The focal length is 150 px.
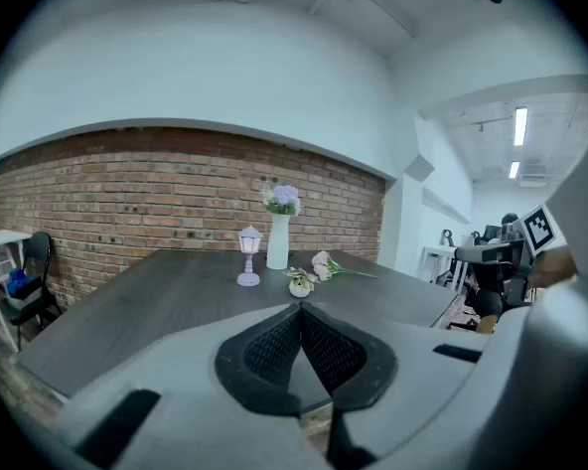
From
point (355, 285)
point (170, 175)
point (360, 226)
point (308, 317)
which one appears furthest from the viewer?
point (360, 226)

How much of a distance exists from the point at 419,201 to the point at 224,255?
5.702ft

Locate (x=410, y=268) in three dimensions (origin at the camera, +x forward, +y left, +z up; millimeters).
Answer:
(1295, -1192, -355)

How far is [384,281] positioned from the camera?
55.9 centimetres

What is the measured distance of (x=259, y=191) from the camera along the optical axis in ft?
2.767

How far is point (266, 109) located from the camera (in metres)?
0.652

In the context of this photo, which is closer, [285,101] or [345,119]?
[285,101]

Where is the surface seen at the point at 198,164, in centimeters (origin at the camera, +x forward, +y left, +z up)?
(68.8, 52.4, 38.2)

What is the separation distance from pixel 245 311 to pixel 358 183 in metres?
1.175

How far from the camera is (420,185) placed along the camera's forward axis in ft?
3.962

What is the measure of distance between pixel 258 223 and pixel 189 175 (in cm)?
47.6

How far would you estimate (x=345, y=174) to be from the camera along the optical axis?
1.058 m

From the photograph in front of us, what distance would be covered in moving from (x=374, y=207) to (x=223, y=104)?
132.9 centimetres

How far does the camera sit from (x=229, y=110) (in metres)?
0.585

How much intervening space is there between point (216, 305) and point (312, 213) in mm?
805

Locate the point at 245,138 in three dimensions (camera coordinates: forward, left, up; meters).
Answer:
(0.761, 0.283, 0.564)

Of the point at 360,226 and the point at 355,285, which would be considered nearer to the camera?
the point at 355,285

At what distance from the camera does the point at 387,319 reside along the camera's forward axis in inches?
12.54

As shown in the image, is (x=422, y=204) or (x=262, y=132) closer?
(x=262, y=132)

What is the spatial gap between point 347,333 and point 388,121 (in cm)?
164.8

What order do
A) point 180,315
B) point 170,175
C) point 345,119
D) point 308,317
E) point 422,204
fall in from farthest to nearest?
point 422,204
point 345,119
point 170,175
point 180,315
point 308,317

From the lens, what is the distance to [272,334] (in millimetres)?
76

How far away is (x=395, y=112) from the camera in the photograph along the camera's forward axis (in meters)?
1.020
